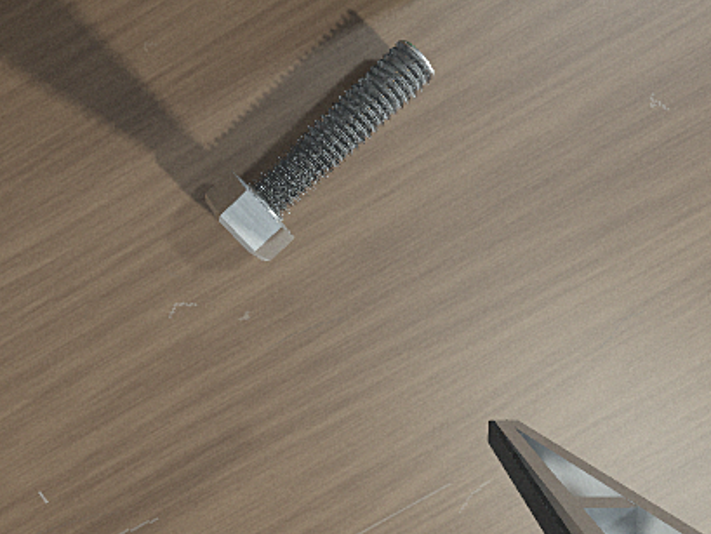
Measured from the camera, pixel (93, 500) is 15.7 cm away.
A straight line from the bolt located at (317, 152) to pixel (93, 500) would be 10.8 cm long.
Measured from the camera, the bolt located at (317, 152) is 13.7 cm away.
Measured in 3D, the distance from pixel (249, 289) to pixel (178, 228) is 2.3 cm.
Along the camera's viewing axis, pixel (350, 376) is 16.3 cm out.
As far as I can tell, pixel (178, 228) is 14.7 cm from the camera.
Looking through the camera, pixel (329, 315) is about 15.9 cm away.
The picture puts pixel (539, 400) at a depth of 17.4 cm.
